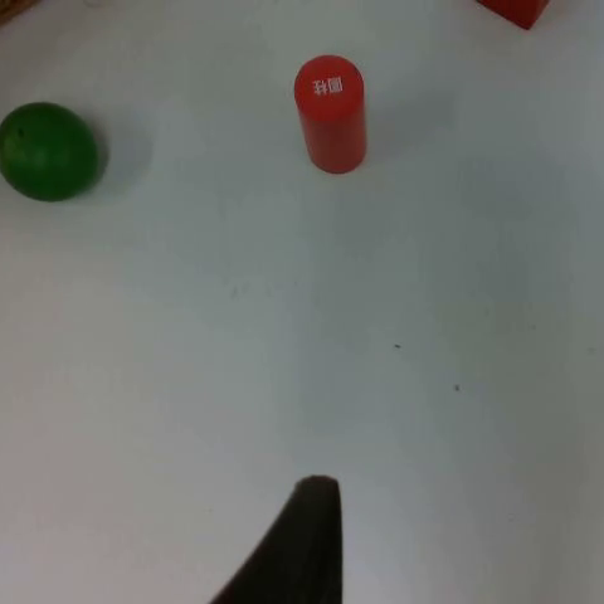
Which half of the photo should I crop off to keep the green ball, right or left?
Right
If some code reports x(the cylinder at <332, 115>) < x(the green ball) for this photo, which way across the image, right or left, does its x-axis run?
Left
